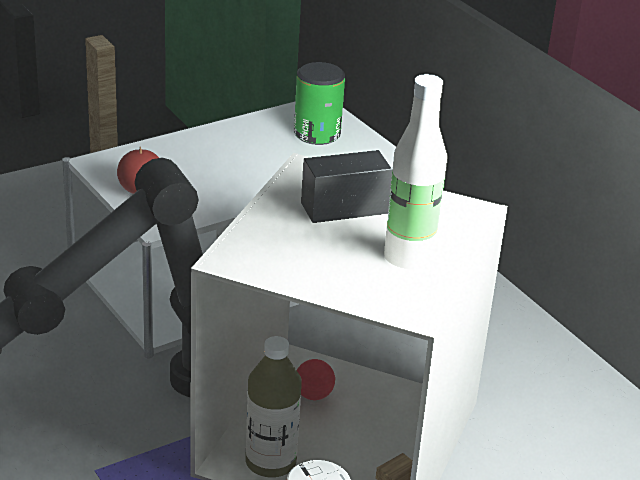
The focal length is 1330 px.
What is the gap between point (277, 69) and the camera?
3.37 m

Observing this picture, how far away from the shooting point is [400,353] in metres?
1.95

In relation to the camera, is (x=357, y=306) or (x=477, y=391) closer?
(x=357, y=306)

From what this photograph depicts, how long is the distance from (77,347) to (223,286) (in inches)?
15.21

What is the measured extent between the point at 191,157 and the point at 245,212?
396 millimetres

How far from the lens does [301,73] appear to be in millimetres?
2021

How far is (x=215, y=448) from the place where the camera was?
174.7cm

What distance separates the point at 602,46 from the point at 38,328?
2.01m

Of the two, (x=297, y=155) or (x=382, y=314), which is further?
(x=297, y=155)

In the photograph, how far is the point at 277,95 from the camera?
341.3cm

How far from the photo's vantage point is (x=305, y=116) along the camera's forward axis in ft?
6.69

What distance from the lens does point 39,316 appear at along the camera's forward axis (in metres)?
1.66

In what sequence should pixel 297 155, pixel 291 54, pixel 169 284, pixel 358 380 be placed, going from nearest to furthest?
pixel 297 155 < pixel 358 380 < pixel 169 284 < pixel 291 54

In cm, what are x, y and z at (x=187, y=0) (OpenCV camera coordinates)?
(-36.3, -65.7, 363.8)

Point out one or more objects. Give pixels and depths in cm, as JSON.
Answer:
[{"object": "ball", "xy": [316, 379], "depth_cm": 180.5}]

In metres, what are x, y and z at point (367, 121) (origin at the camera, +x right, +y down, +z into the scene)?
(0.085, -0.213, 2.379)

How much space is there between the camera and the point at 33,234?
2.16 m

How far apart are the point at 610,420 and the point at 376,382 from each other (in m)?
0.33
